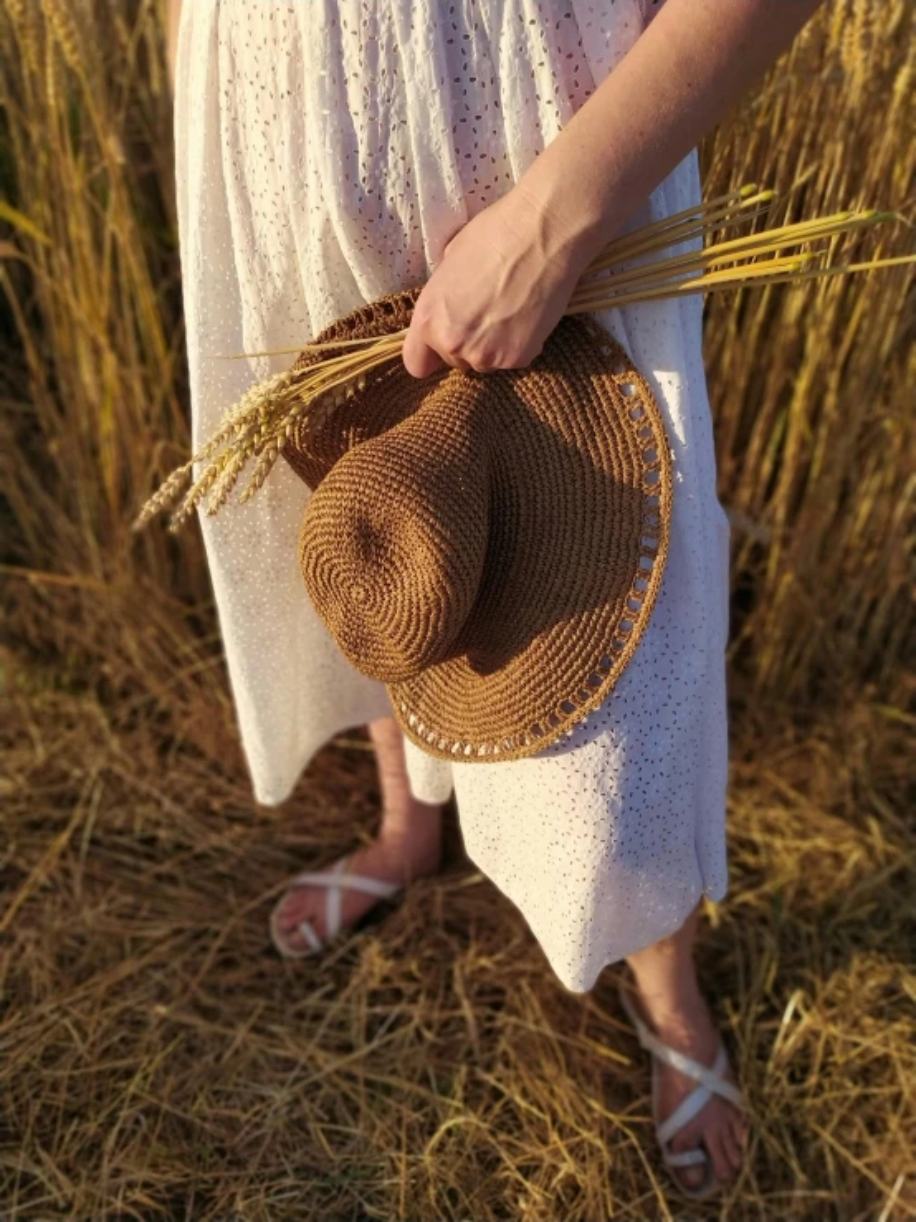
Looking at the point at column 751, row 721 and the brown woven hat at pixel column 486, row 533, the one further back is the point at column 751, row 721.
Looking at the bundle of wheat and the white sandal at pixel column 688, row 1103, the one further back is the white sandal.
Looking at the point at column 822, row 930 and the point at column 364, row 91, the one further back is the point at column 822, row 930.
Along the camera's viewing axis, the point at column 108, row 761 is 1.84 m out.
Going straight from the white sandal at pixel column 688, row 1103 to the brown woven hat at pixel column 486, row 533 covers 0.69 m.
